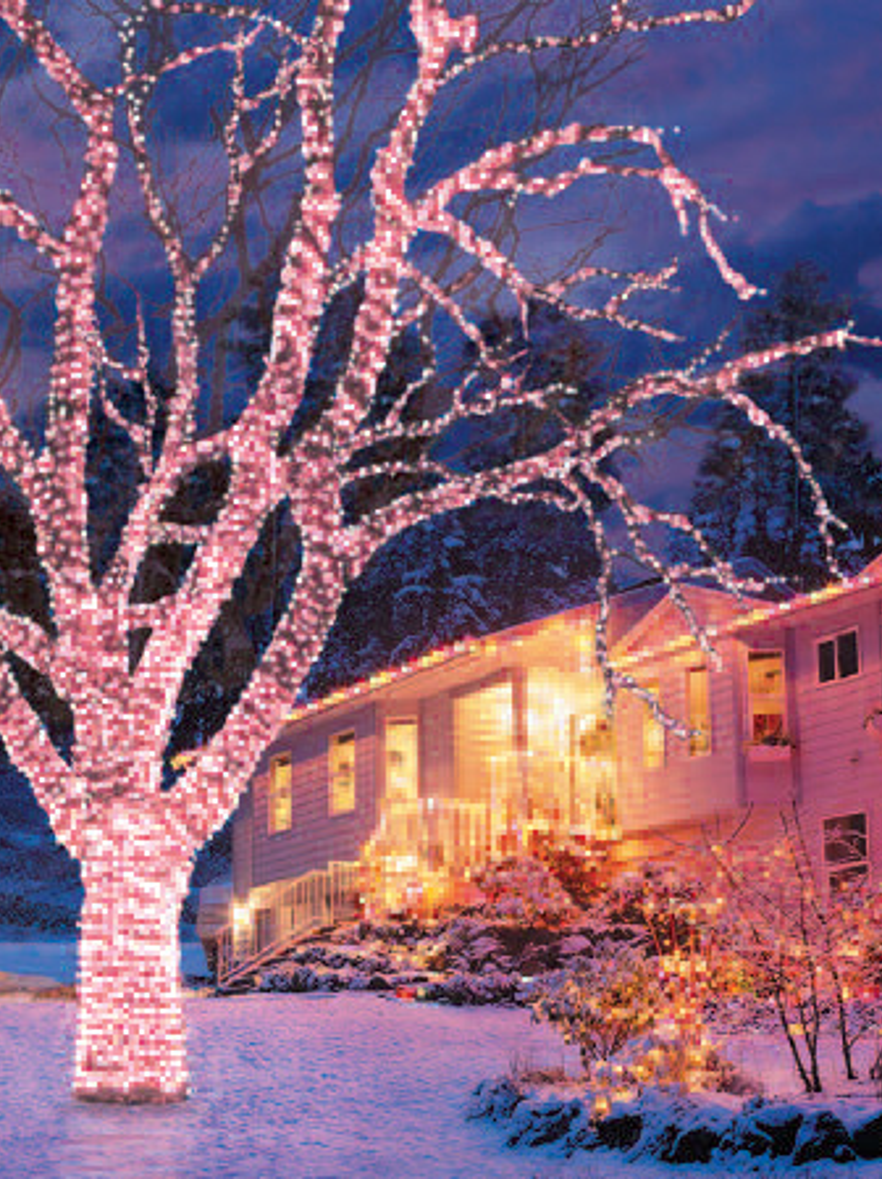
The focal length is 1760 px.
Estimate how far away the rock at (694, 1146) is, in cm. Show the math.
Edges: (662, 1158), (720, 1135)
Physical size ≈ 39.9 cm
Size in the image = √((720 − 662)² + (1158 − 1135)²) = 62 px
Distance from the camera = focal length × physical size / size in the image = 1760 × 39.9 / 62 = 1132.6 cm
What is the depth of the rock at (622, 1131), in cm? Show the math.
Edges: (595, 1130), (642, 1130)
Physical size ≈ 31.6 cm
Size in the image = 642 − 595 = 47 px
Distance from the camera = focal length × physical size / size in the image = 1760 × 31.6 / 47 = 1183.3 cm
